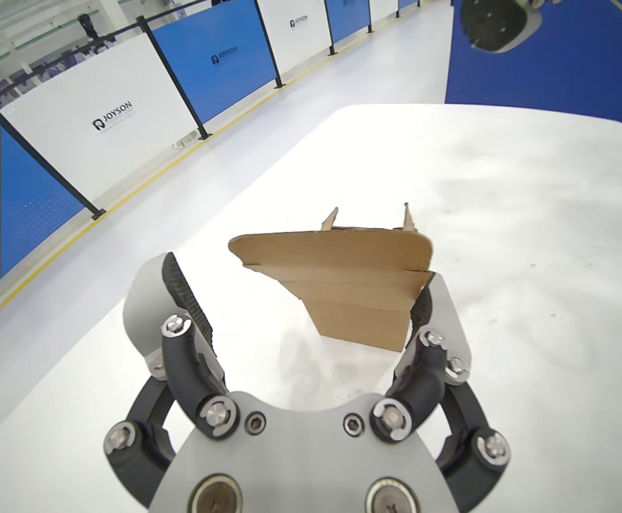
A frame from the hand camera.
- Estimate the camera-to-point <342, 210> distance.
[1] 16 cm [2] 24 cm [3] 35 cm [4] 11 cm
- 3
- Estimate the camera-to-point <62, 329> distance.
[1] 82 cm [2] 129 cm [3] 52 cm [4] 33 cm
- 2
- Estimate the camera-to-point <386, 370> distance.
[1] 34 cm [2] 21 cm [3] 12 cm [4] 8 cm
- 2
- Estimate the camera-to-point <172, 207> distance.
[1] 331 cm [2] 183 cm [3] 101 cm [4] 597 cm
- 2
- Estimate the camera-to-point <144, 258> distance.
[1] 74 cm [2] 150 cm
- 2
